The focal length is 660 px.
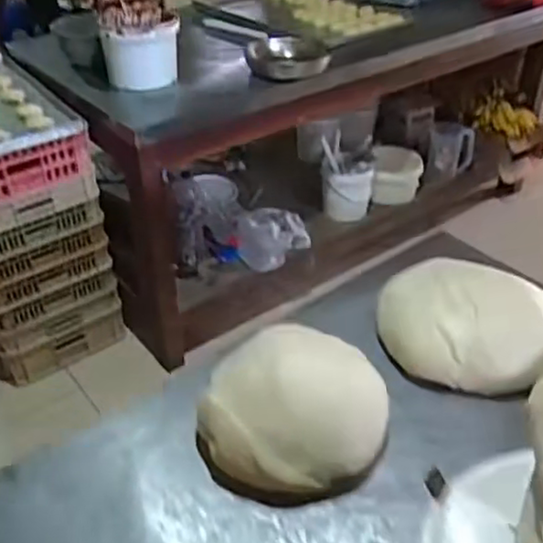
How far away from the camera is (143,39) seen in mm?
1871

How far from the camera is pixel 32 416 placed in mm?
2254

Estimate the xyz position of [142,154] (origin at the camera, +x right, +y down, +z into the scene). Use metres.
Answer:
(-0.337, -0.306, 1.715)

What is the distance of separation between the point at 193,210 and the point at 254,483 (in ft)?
5.308

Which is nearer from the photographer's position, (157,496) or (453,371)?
(157,496)

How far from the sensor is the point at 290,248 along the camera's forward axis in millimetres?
2253

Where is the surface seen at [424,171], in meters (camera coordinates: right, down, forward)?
(0.661, -0.432, 2.858)

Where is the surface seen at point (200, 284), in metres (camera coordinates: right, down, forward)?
(-0.253, 0.047, 2.347)

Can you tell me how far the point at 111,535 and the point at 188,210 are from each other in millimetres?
1616

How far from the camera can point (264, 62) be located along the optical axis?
2.089m

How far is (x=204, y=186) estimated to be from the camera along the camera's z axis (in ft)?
8.608

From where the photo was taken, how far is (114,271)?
2.306 meters

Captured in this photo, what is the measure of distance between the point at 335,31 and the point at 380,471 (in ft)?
6.468

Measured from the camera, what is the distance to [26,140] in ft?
6.095

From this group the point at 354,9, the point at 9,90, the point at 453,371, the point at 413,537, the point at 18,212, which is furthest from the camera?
the point at 354,9

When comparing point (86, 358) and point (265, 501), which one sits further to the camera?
point (86, 358)

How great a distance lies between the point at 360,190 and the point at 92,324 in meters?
1.146

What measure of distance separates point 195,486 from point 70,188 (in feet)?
4.555

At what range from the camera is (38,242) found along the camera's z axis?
201.5cm

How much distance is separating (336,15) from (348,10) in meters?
0.073

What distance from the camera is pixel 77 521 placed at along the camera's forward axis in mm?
767

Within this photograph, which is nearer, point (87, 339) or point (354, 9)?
point (87, 339)

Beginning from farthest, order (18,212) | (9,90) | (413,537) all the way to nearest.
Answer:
1. (9,90)
2. (18,212)
3. (413,537)
